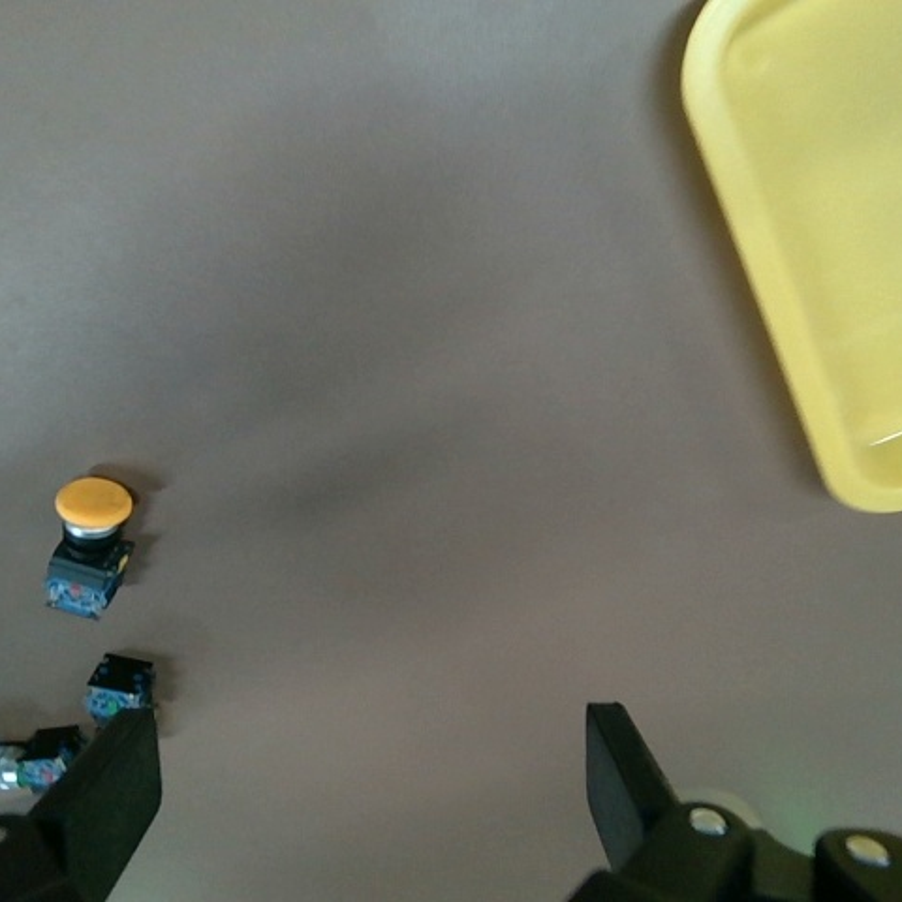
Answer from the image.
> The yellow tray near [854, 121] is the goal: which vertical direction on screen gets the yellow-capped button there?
up
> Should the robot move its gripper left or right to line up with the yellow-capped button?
left
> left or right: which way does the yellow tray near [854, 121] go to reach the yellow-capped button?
left
